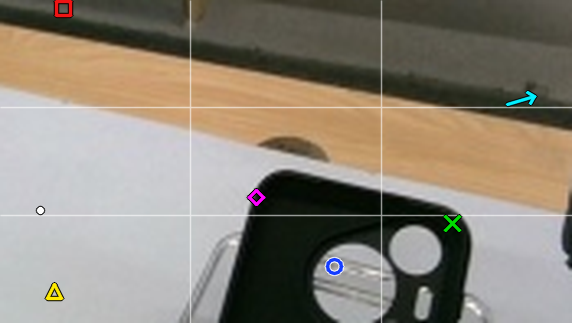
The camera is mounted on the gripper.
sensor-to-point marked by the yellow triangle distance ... 34.4 centimetres.
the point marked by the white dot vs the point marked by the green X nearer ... The point marked by the green X.
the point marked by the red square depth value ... 172.8 centimetres.
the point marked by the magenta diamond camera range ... 27.1 centimetres.
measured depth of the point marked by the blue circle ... 27.4 centimetres.
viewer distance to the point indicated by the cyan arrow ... 151.9 centimetres.
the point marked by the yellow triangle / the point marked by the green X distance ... 19.4 centimetres.
